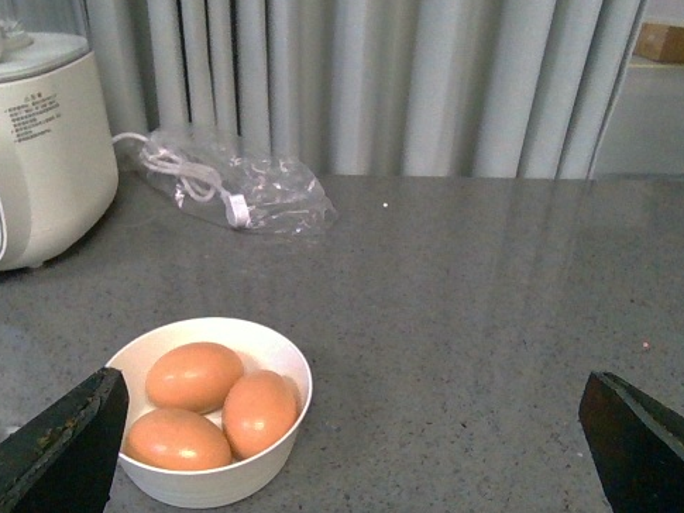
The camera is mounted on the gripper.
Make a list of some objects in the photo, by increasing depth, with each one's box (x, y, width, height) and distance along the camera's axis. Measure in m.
- brown egg: [124, 409, 107, 62]; 0.277 m
- brown egg: [223, 371, 76, 88]; 0.297 m
- brown egg: [145, 342, 99, 71]; 0.324 m
- white bowl: [109, 317, 203, 192]; 0.351 m
- white power cable: [113, 132, 137, 96]; 0.589 m
- clear plastic bag: [114, 127, 223, 108]; 0.590 m

